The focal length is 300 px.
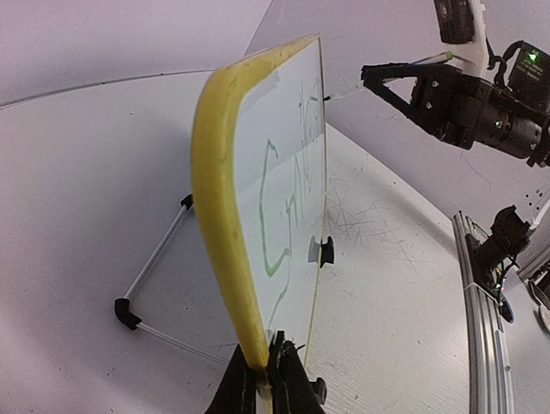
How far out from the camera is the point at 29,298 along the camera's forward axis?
157mm

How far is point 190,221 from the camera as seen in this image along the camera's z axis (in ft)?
0.96

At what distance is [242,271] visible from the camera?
0.194 ft

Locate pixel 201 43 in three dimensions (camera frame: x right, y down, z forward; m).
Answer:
(-0.168, -0.374, 0.593)

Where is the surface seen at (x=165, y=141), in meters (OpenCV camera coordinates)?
(-0.146, -0.086, 0.367)

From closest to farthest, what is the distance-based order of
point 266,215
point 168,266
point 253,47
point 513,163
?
point 266,215 < point 168,266 < point 513,163 < point 253,47

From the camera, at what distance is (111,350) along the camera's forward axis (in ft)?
0.55

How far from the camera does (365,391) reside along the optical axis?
23.1 centimetres

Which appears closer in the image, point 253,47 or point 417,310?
point 417,310

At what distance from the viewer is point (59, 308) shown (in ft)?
0.55

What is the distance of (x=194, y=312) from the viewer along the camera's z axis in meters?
0.22

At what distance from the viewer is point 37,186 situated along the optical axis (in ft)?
0.73

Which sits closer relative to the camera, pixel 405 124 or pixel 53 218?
pixel 53 218

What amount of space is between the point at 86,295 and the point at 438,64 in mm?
345

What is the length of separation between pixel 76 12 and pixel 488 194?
962 millimetres

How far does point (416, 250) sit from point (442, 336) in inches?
6.74

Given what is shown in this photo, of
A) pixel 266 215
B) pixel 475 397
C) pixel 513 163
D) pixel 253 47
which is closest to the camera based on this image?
pixel 266 215

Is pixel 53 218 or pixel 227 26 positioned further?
pixel 227 26

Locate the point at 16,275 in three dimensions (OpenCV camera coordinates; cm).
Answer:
(-19.7, 5.4, 16.1)

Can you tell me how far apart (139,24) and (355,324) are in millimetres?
563

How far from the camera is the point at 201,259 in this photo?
0.27 metres

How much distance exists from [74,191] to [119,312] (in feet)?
0.45

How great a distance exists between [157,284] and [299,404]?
0.639 feet
